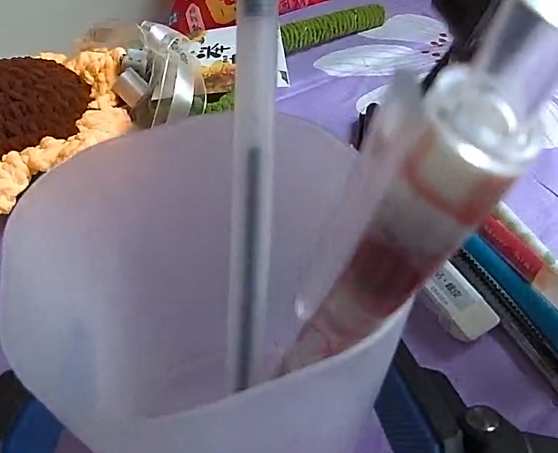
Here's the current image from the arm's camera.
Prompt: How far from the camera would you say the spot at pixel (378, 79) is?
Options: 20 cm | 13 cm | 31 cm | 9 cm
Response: 31 cm

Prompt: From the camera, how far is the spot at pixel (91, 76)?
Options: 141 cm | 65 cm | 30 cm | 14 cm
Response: 30 cm

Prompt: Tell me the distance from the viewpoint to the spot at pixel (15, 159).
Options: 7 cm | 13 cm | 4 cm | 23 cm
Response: 23 cm

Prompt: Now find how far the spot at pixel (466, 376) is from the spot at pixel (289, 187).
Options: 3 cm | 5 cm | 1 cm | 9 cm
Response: 9 cm

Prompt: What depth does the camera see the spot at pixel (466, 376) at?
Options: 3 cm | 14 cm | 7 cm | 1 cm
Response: 14 cm

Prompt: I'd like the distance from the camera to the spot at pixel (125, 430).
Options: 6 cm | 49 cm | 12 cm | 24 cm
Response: 6 cm

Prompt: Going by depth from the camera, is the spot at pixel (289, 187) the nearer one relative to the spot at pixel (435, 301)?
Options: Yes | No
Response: Yes

